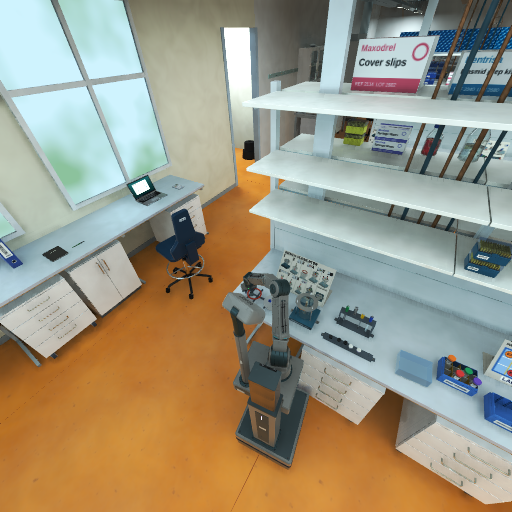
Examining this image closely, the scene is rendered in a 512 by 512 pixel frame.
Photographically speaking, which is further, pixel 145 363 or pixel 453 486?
pixel 145 363

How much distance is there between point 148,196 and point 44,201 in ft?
3.437

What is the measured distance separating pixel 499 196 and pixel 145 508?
2.825 metres

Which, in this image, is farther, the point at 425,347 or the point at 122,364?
the point at 122,364

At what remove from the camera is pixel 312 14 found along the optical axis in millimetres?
5613

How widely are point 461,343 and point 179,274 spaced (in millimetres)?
3008

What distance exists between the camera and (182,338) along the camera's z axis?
2644mm

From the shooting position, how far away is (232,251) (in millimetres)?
3702

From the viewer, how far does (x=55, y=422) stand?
2095 millimetres

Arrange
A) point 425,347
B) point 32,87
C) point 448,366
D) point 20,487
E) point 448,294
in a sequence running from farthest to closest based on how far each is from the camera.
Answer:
point 32,87 > point 20,487 > point 448,294 > point 425,347 > point 448,366

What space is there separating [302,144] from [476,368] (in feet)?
5.878

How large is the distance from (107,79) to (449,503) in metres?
4.739

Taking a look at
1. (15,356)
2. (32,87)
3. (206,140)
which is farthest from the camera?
(206,140)

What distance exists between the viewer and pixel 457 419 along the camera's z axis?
1.249 meters

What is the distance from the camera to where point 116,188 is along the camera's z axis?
3.126 m

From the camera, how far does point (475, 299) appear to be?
156.4 cm

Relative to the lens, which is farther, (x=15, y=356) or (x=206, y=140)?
(x=206, y=140)

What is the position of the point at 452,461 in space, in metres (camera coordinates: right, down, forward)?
(1.189, 1.244, 1.473)

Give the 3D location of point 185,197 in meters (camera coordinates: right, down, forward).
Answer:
(-0.933, -0.774, 3.222)

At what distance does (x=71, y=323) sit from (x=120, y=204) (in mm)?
1477

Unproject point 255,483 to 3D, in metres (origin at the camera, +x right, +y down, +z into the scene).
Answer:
(-0.004, 1.644, 1.759)

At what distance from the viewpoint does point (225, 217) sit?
4422 millimetres

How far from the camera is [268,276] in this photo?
4.657 feet
